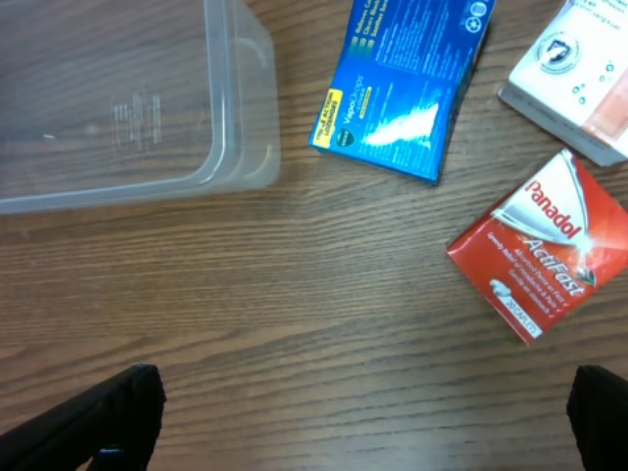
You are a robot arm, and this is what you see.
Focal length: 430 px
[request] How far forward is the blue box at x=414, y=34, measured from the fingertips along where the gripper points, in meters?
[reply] 0.199 meters
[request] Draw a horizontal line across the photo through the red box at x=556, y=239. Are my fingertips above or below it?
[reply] below
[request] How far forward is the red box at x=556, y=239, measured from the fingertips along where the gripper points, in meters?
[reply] 0.140 meters
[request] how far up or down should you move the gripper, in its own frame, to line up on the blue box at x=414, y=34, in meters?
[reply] 0.072 meters up
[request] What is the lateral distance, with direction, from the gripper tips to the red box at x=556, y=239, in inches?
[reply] 4.2 inches right
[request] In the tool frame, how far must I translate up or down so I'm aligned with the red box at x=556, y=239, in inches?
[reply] 1.2 inches down
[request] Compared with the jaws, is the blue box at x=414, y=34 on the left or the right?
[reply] right
